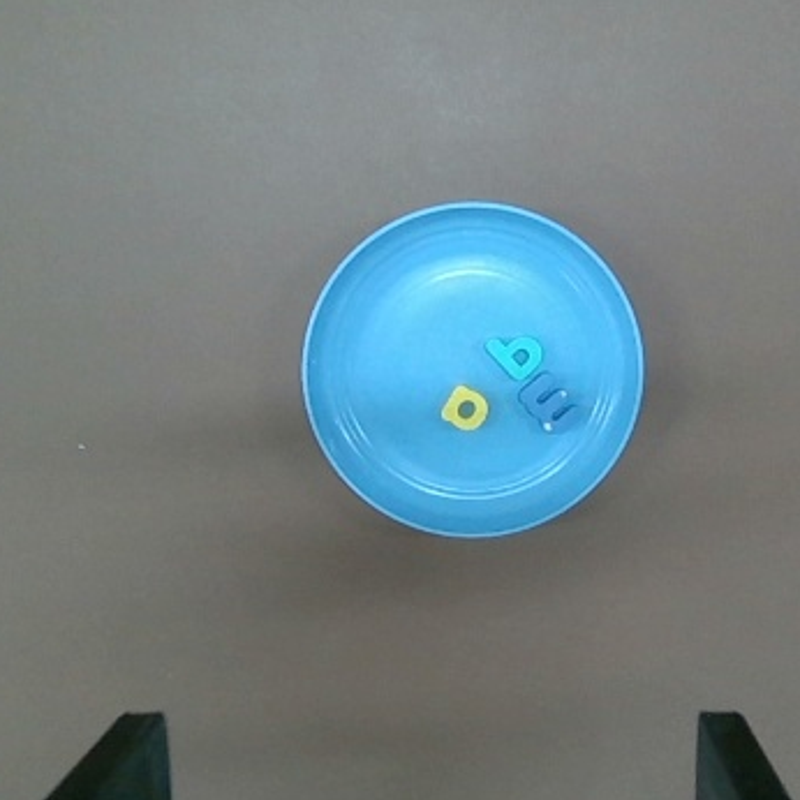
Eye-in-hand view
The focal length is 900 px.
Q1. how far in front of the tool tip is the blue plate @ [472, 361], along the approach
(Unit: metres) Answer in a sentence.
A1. For the fingertips to be even with the blue plate @ [472, 361], the arm must advance 0.382 m.

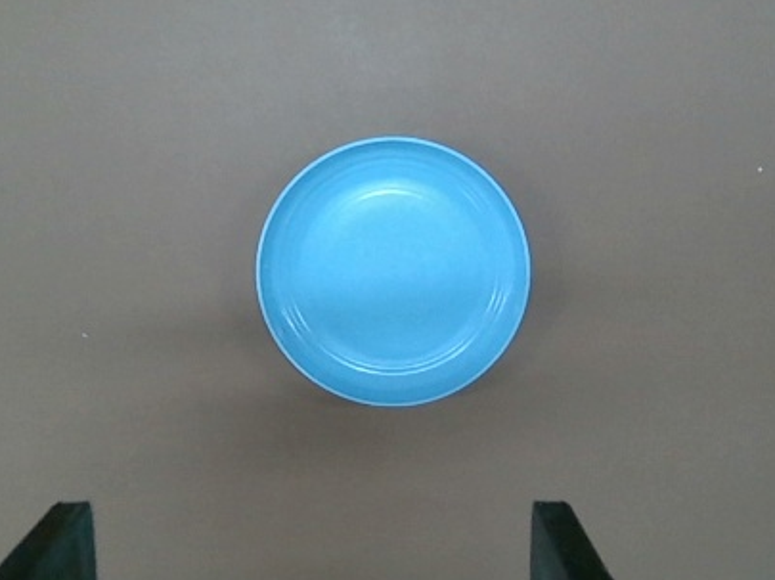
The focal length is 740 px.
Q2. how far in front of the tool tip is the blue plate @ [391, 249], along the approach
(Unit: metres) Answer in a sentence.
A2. For the fingertips to be even with the blue plate @ [391, 249], the arm must advance 0.394 m.

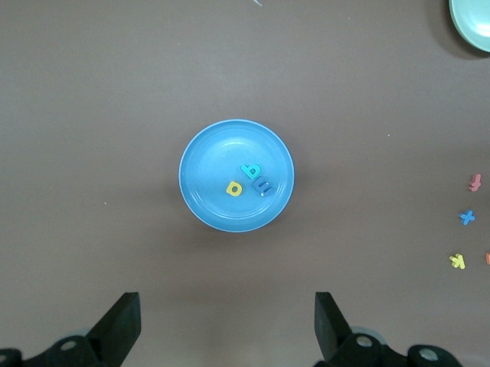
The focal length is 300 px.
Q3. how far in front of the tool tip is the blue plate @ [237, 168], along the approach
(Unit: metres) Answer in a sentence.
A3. For the fingertips to be even with the blue plate @ [237, 168], the arm must advance 0.371 m.

